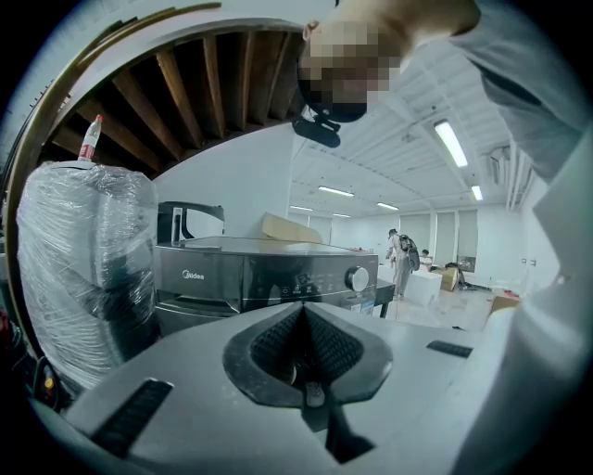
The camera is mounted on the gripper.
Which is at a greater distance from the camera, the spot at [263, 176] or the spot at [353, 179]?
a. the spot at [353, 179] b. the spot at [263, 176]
a
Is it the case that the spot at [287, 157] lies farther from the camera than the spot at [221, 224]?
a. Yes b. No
a
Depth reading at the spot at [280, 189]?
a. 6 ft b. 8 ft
a
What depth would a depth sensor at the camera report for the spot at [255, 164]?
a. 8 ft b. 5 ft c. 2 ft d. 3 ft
b
